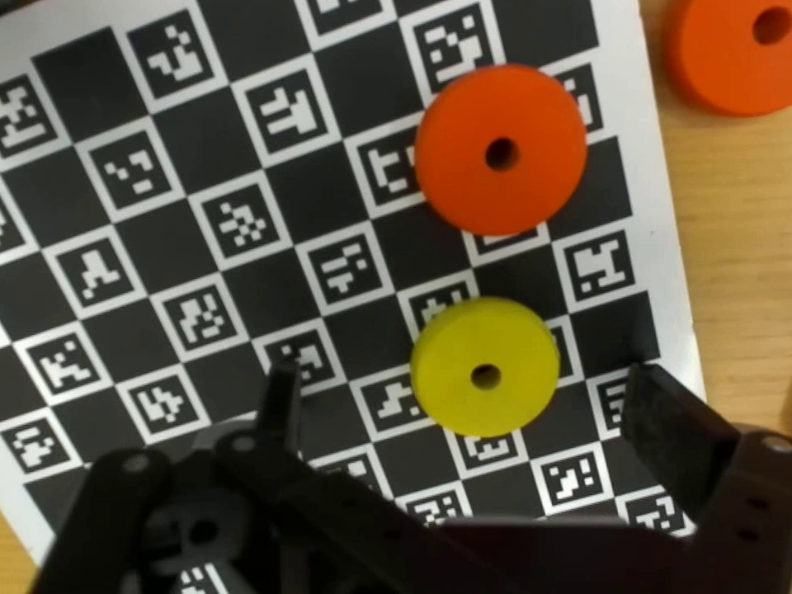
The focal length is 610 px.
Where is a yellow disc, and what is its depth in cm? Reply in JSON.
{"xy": [479, 339], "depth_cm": 14.8}
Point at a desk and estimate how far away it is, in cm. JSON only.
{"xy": [735, 214], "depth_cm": 15.2}
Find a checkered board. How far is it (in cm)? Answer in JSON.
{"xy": [173, 240], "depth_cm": 15.0}
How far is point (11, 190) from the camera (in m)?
0.147
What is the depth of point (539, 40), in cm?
13.3
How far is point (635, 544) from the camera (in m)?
0.092
